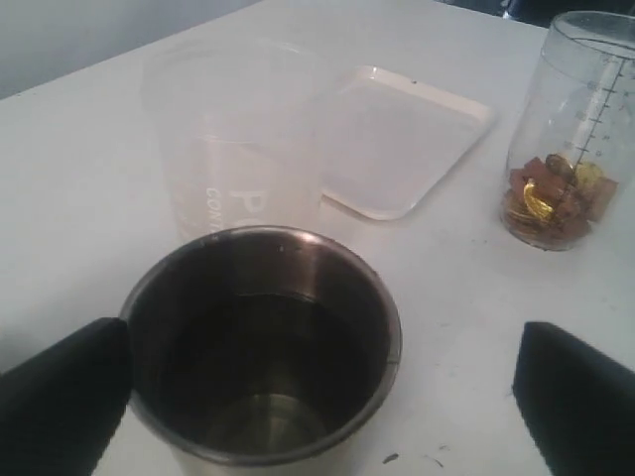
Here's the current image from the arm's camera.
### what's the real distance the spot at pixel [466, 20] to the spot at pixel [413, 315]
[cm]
61 cm.

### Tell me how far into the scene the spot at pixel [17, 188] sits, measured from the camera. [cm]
39 cm.

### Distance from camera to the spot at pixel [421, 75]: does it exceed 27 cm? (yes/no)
Yes.

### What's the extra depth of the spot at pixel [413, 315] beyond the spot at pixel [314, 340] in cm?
11 cm.

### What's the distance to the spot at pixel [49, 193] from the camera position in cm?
39 cm.

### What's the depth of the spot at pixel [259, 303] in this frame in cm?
20 cm.

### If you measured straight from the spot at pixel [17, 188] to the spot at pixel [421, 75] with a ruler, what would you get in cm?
45 cm.

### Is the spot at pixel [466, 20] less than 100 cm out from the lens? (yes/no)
Yes.

